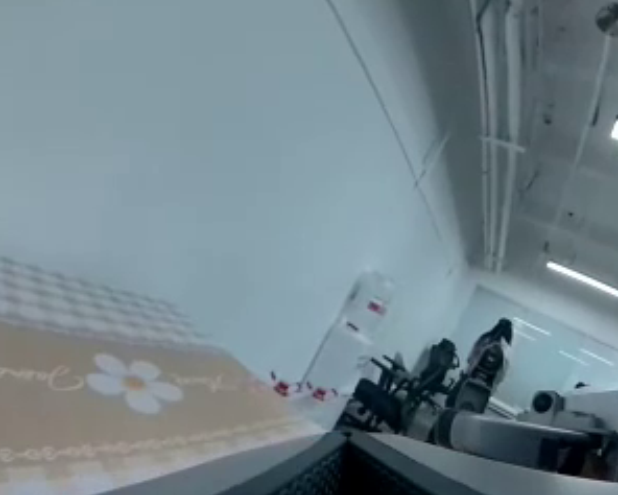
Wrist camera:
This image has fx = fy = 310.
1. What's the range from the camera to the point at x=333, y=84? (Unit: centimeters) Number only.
143.0
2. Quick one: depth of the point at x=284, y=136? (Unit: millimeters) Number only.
1349
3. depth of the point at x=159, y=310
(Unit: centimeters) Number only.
96.8
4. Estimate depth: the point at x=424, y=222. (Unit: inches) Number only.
109.0
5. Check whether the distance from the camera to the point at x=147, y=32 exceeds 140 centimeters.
no
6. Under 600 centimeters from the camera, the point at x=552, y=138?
yes
